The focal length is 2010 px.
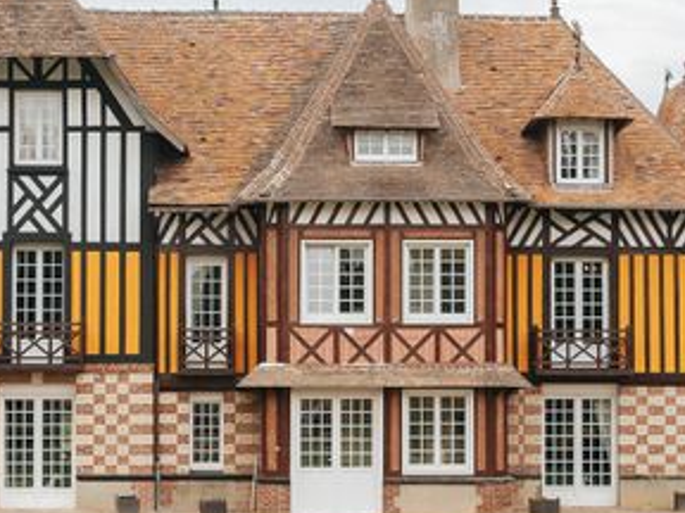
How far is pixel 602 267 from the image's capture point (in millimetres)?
36131

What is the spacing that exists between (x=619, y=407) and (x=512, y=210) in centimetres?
408

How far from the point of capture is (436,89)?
35364 millimetres

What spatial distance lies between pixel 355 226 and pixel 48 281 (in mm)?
5590

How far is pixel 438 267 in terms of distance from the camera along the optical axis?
34359 millimetres

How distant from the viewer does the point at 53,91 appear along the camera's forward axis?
35286mm

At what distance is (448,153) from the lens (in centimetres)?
3469

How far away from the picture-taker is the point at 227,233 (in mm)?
35547

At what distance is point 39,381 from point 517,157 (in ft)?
31.2

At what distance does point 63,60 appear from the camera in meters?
35.2

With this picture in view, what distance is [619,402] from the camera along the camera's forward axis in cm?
3628

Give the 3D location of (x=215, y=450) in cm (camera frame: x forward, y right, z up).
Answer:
(3567, -226, -344)

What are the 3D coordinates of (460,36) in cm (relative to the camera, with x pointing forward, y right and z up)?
(3911, 229, 428)

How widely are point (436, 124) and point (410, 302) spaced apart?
3.07 metres

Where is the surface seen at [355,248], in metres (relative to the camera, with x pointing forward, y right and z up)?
(34.38, 0.22, 0.14)

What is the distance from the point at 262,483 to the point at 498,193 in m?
6.40

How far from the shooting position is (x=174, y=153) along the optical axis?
1421 inches

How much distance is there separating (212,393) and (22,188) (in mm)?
4912
